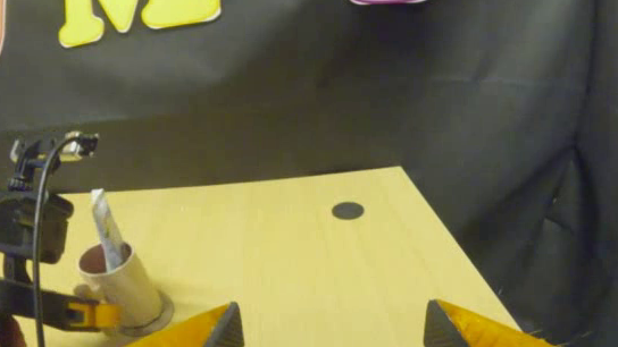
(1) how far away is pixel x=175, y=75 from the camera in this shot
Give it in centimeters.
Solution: Close to 63.8 cm.
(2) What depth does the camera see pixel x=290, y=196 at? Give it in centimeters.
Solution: 65.9 cm or so.
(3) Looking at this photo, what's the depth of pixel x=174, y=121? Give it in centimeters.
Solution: Approximately 68.5 cm.
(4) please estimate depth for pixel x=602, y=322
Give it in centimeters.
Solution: 64.8 cm.
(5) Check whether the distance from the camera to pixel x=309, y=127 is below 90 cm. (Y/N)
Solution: Y.
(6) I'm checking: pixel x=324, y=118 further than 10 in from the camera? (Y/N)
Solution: Y.
